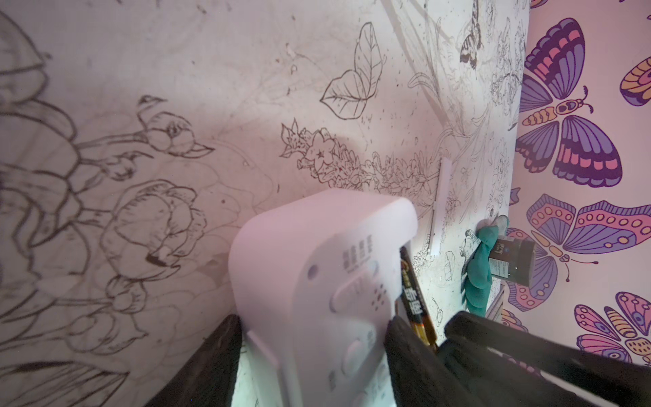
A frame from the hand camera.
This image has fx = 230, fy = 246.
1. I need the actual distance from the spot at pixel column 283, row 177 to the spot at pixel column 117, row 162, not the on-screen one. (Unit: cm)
6.1 centimetres
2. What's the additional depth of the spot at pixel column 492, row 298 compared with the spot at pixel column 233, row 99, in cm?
39.5 centimetres
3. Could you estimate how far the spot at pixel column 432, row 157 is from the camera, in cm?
22.1 centimetres
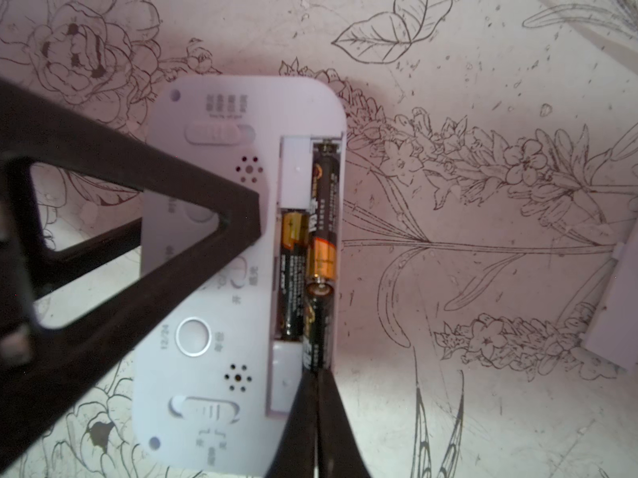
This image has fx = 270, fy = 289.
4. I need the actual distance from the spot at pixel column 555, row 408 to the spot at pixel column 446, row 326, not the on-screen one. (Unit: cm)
6.4 centimetres
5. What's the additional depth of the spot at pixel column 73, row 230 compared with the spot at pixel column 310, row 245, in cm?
5.4 centimetres
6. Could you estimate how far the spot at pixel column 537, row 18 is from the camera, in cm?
13.7 centimetres
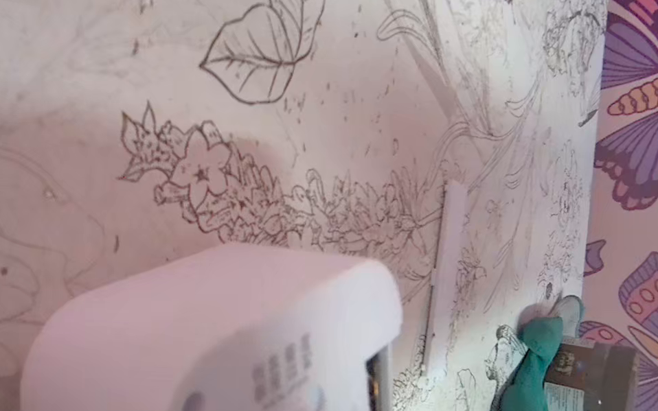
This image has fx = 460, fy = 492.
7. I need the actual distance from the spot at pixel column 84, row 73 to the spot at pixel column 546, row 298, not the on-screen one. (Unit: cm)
46.6 centimetres
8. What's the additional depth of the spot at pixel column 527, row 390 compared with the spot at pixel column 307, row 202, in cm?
21.9 centimetres
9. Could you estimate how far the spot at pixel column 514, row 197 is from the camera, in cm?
37.1 centimetres
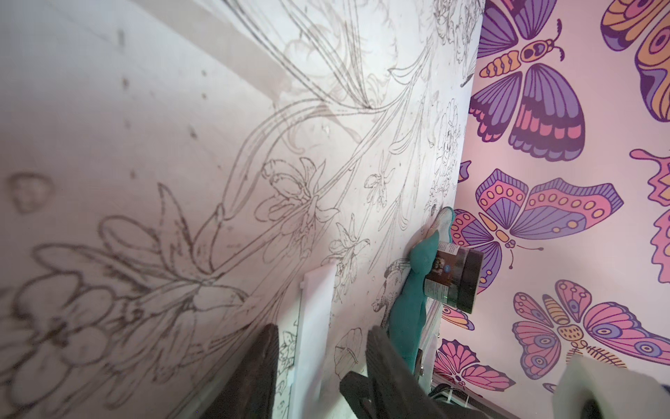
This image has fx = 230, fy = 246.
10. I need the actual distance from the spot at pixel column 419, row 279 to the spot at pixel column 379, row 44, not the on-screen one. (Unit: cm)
21.3 centimetres
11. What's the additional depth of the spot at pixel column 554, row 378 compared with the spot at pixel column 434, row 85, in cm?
21.7 centimetres
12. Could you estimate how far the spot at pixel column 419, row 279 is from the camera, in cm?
25.3 centimetres
